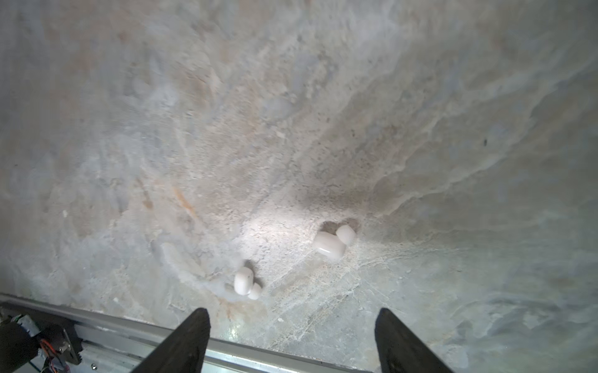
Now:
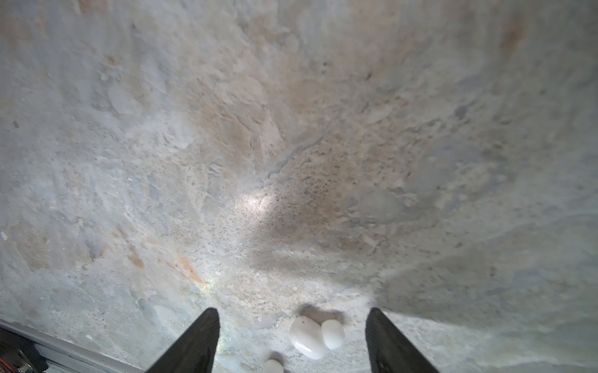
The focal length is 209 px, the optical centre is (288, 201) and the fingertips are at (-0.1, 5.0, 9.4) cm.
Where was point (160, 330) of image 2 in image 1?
[166, 269]
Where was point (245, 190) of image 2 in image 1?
[207, 122]
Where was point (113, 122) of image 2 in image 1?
[134, 101]
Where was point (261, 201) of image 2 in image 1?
[217, 127]
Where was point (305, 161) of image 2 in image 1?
[235, 92]
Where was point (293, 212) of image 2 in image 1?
[235, 129]
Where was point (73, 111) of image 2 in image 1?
[113, 101]
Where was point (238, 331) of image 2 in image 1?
[218, 248]
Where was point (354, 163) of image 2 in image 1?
[259, 84]
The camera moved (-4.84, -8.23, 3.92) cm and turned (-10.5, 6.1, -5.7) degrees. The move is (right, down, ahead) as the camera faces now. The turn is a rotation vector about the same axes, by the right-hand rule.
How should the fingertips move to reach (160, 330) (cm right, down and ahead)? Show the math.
In image 1: (166, 269)
Lens distortion: small
Corrected for the turn = (166, 269) rotated by (10.5, -6.1, 5.7) degrees = (135, 218)
Disparity in y = 218 − 330 = -112 px
Pixels from centre = 218 − 201 = 17 px
Depth = (focal length × move down − pixels from centre × move ahead) ÷ disparity = (209 × (-8.23) − 17 × 3.92) ÷ (-112) = (-1720.07 − 66.64) ÷ (-112) = -1786.71 ÷ (-112) = 16.0 cm
Right of the camera ≈ -9.7 cm
Down from the camera ≈ 9.2 cm
From the fingertips = (right, down, depth) − fingertips = (-9.7, 9.2, 16.0) − (-0.1, 5.0, 9.4) = (-9.6, 4.2, 6.6) cm
Between the fingers? no
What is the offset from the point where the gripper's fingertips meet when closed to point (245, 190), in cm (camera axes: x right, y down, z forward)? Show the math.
In image 1: (207, 122)
Lens distortion: small
Corrected for the turn = (207, 122) rotated by (10.5, -6.1, 5.7) degrees = (182, 58)
Disparity in y = 58 − 190 = -132 px
Pixels from centre = 58 − 201 = -143 px
Depth = (focal length × move down − pixels from centre × move ahead) ÷ disparity = (209 × (-8.23) − (-143) × 3.92) ÷ (-132) = (-1720.07 − (-560.56)) ÷ (-132) = -1159.51 ÷ (-132) = 8.8 cm
Right of the camera = (x − centre x) × depth ÷ focal length = (245 − 288) × 8.8 ÷ 209 = -1.8 cm
Down from the camera = (y − centre y) × depth ÷ focal length = (190 − 201) × 8.8 ÷ 209 = -0.5 cm
From the fingertips = (right, down, depth) − fingertips = (-1.8, -0.5, 8.8) − (-0.1, 5.0, 9.4) = (-1.7, -5.5, -0.6) cm
Between the fingers? no
